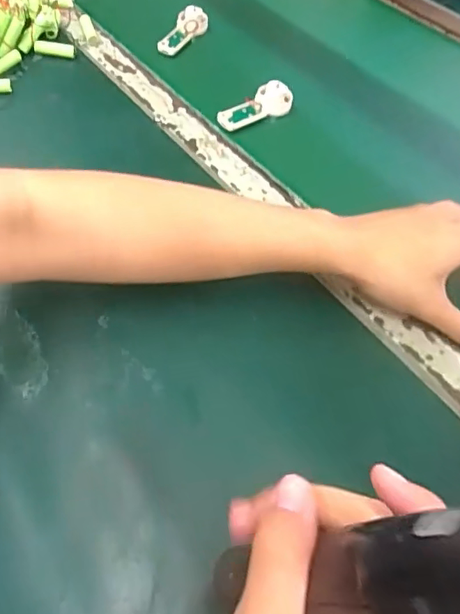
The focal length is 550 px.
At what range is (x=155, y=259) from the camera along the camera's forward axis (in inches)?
15.66

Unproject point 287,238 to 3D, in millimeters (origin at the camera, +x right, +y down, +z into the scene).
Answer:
(38, -55, 413)

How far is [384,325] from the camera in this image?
0.48 metres

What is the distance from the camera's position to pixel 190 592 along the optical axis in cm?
36.0

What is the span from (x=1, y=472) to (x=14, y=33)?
46.8cm

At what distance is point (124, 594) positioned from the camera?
353 millimetres

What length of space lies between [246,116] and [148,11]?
253 millimetres

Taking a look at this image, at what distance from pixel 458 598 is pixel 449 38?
2.559ft

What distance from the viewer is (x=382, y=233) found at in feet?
1.43

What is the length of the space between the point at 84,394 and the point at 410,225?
0.27m

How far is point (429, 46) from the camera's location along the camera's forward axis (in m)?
0.78

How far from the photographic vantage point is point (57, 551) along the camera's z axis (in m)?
0.36

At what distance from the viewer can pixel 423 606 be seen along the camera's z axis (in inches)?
7.24

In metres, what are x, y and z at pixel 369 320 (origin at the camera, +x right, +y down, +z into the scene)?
(0.104, 0.002, 0.478)

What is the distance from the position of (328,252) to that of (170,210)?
0.388 ft

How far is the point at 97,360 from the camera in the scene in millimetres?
418

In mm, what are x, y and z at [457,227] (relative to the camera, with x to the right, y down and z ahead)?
(164, -67, 448)

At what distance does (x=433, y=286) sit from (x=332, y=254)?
78 millimetres
